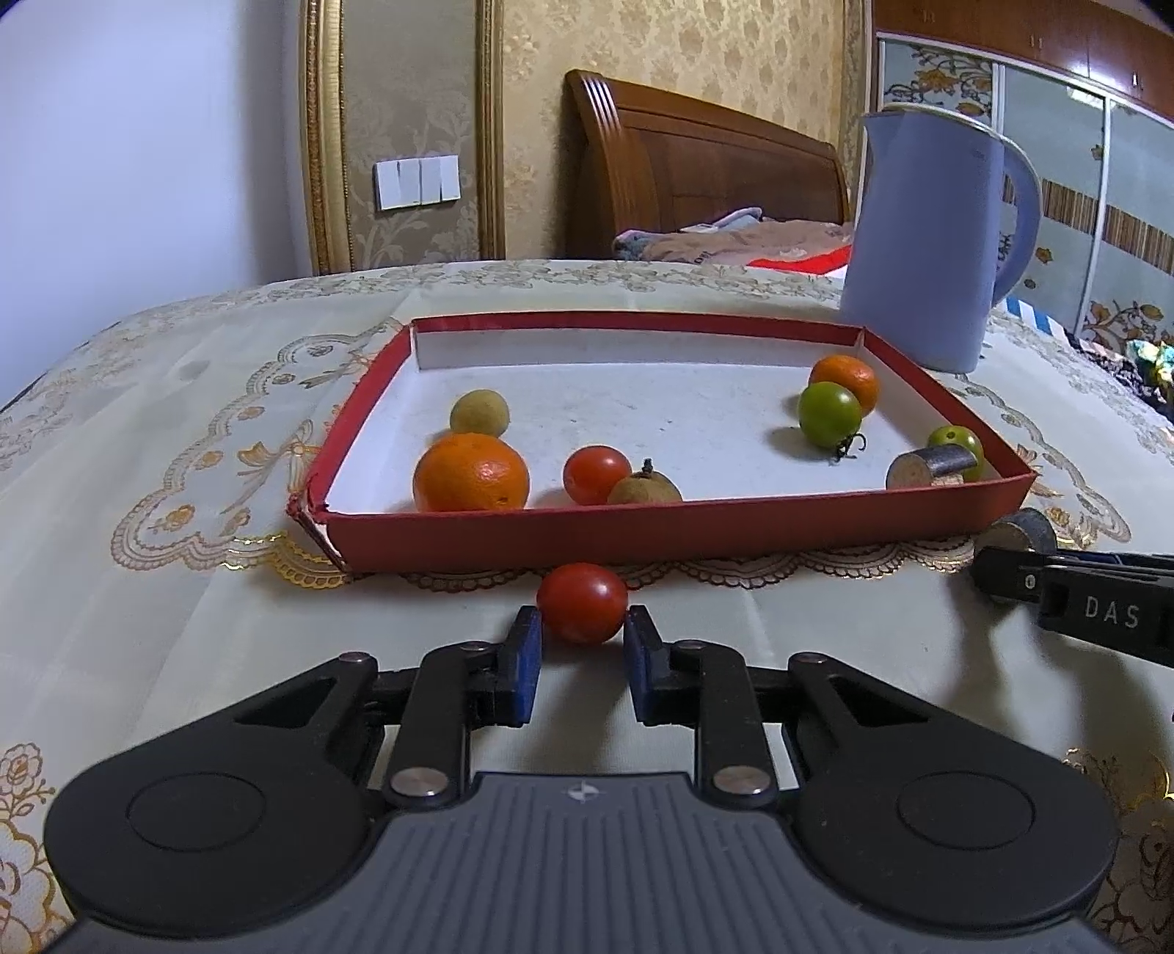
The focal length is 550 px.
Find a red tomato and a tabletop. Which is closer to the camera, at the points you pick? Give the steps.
Red tomato: pixel (582, 602), depth ≈ 15.2 cm
Tabletop: pixel (184, 588), depth ≈ 17.8 cm
Compare the depths: 15.2 < 17.8
Answer: red tomato
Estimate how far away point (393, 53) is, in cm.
68.8
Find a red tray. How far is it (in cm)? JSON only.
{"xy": [661, 525], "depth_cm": 18.4}
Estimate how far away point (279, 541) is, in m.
0.201
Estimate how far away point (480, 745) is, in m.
0.140
